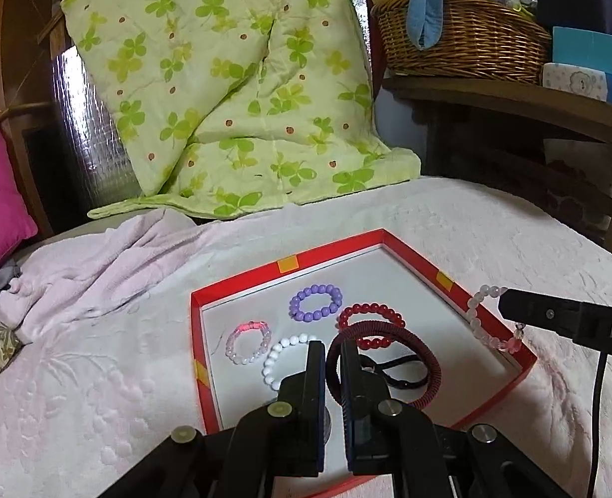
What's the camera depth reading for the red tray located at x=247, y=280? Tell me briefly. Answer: I'd estimate 37.0 centimetres.
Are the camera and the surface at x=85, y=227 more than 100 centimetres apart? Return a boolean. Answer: False
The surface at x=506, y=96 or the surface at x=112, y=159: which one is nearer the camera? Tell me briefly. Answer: The surface at x=506, y=96 is closer.
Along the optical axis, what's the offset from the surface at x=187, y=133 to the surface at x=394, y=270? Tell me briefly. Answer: Roughly -35.4 centimetres.
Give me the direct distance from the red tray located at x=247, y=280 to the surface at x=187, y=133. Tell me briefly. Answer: About 54.9 centimetres.
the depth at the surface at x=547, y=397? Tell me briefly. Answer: Depth: 18.2 centimetres.
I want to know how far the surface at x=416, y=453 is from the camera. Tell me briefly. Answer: 5.5 centimetres from the camera.
